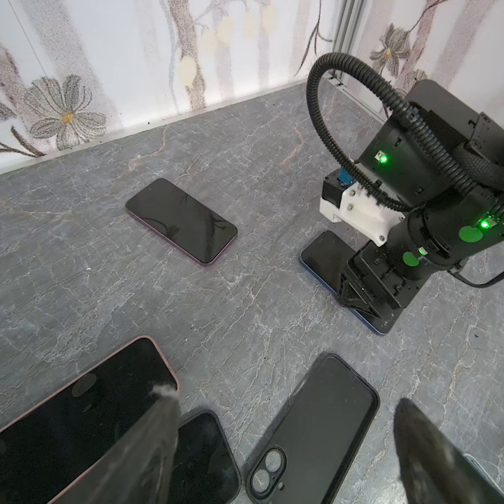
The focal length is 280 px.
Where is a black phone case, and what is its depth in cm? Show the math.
Location: (330, 412)
Edges: (280, 420), (353, 459)
Apparent size = √((353 - 280)² + (459 - 420)²) = 83 px
Physical size ≈ 8.0 cm
Depth = focal length × physical size / apparent size = 280 × 8.0 / 83 = 27.0 cm
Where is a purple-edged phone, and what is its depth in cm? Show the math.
Location: (184, 221)
Edges: (141, 190), (224, 249)
Apparent size = √((224 - 141)² + (249 - 190)²) = 102 px
Physical size ≈ 14.5 cm
Depth = focal length × physical size / apparent size = 280 × 14.5 / 102 = 39.8 cm
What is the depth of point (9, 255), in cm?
32.8
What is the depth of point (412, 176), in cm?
20.7
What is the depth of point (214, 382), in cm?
29.5
